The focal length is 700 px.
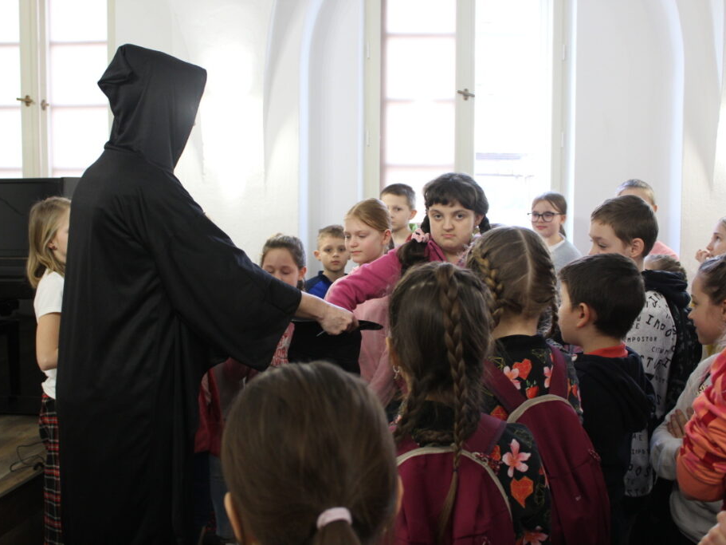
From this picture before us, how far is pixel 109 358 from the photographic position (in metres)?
1.90

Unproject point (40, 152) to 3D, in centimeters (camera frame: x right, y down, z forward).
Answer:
(-274, -102, 591)

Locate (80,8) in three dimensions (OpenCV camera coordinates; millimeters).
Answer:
(-2383, -2222, 5862)

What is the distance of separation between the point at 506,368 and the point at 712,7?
457 centimetres

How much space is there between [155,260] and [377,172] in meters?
3.94

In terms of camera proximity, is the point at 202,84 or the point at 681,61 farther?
the point at 681,61

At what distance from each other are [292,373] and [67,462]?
4.36ft

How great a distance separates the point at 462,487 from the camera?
1.19 m

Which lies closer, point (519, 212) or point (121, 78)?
point (121, 78)

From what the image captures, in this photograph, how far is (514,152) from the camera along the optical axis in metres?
5.74

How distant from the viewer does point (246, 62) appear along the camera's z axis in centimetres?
523

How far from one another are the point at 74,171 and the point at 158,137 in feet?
14.4

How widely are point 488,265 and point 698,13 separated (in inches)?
172

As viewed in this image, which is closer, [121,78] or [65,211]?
[121,78]

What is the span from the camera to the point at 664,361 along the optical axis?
234cm

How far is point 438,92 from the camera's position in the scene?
18.7ft

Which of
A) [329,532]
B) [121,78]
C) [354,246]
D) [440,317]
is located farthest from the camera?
[354,246]

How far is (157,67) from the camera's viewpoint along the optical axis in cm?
202

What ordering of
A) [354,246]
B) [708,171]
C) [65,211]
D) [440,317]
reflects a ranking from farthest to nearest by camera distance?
[708,171] → [354,246] → [65,211] → [440,317]

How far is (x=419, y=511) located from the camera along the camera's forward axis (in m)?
1.19

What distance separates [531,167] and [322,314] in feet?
13.6

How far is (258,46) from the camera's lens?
522 cm

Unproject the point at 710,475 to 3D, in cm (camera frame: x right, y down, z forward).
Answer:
(70, 41, 140)
